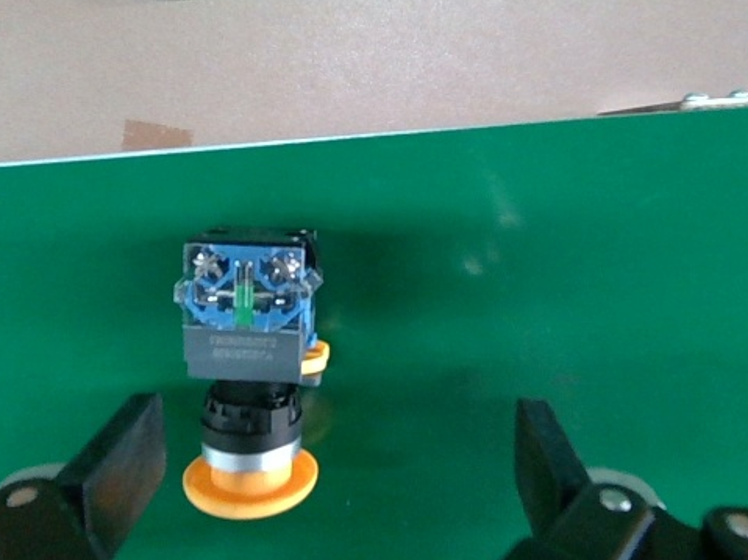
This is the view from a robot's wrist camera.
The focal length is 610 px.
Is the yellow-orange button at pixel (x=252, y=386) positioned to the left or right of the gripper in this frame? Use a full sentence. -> Relative to my fingers, the yellow-orange button at pixel (x=252, y=386) is on my left.
